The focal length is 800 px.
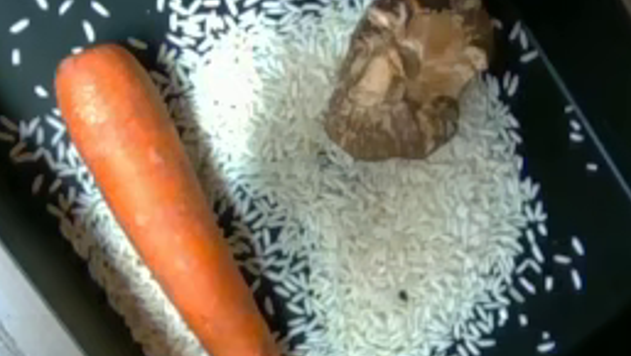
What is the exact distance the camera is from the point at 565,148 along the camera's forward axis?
0.283 meters

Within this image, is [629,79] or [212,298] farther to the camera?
[629,79]

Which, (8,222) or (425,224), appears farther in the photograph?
(425,224)

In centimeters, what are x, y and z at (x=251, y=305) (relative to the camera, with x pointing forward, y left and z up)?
(25.0, 2.1, -4.0)

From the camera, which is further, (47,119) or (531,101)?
(531,101)

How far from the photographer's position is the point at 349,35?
0.265 metres

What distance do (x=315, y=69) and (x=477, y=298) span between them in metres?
0.095

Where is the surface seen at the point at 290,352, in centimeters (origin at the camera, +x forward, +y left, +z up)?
(26.5, 0.9, -5.8)

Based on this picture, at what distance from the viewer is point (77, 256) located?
0.250 metres

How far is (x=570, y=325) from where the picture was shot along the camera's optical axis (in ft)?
0.934

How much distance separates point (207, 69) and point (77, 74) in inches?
1.86

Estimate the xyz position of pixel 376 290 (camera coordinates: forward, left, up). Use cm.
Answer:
(26.9, -2.0, -3.8)

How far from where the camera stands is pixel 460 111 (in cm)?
27.3

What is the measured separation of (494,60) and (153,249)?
0.132 m

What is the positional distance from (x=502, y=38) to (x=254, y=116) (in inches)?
3.51

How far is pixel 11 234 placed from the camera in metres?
0.235

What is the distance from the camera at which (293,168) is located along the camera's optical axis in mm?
262

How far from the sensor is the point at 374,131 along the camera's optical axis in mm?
247

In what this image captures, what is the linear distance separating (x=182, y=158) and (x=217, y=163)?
2.1cm

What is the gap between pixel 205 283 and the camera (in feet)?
0.780

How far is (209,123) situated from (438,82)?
2.89 inches
